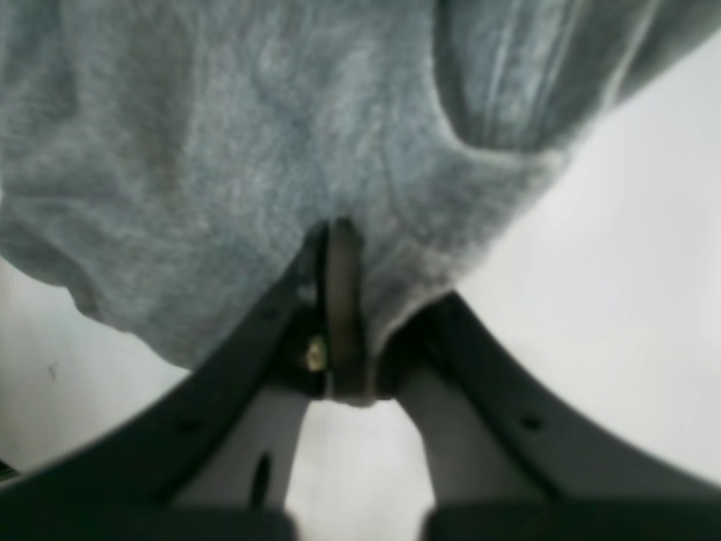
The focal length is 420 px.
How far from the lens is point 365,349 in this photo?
0.09 m

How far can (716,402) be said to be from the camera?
0.08 metres

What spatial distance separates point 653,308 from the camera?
0.09 meters

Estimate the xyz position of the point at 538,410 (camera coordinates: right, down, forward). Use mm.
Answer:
(25, 20, 60)

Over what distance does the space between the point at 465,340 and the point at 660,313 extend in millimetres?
44

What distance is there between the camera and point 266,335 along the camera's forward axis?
0.08 meters

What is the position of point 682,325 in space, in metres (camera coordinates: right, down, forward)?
(0.064, 0.011, 0.083)

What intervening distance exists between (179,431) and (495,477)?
0.143 feet

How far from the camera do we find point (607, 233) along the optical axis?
0.09m

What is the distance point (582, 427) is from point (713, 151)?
0.06m

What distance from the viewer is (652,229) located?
0.278 feet

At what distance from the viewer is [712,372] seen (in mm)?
81

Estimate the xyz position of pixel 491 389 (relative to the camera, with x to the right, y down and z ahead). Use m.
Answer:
(0.020, 0.018, 0.064)

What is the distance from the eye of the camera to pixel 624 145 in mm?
85

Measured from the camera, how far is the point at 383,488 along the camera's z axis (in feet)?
0.41
